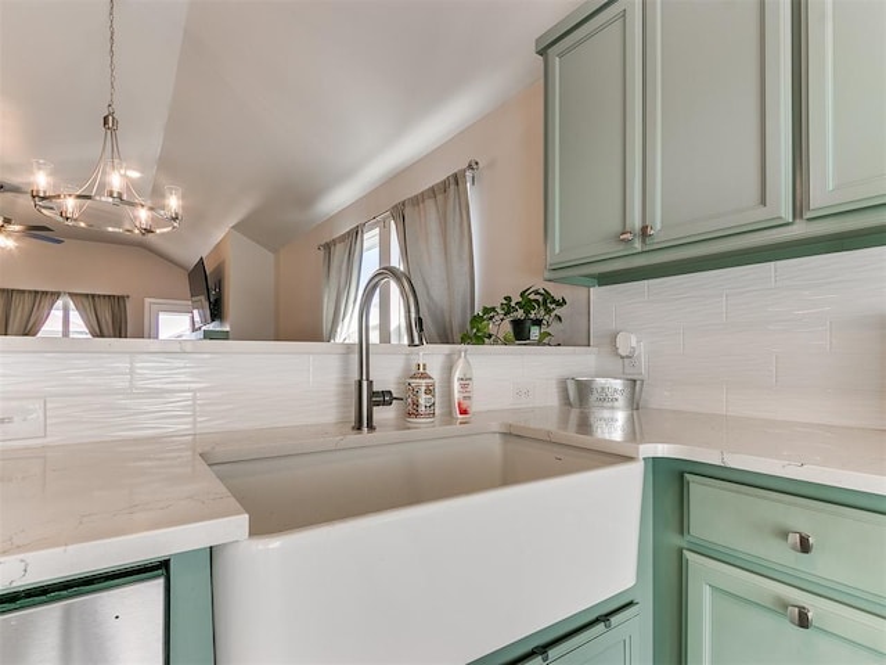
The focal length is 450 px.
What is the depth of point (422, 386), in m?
1.146
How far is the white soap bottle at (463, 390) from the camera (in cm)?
122.9
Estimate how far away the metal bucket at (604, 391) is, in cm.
143.6
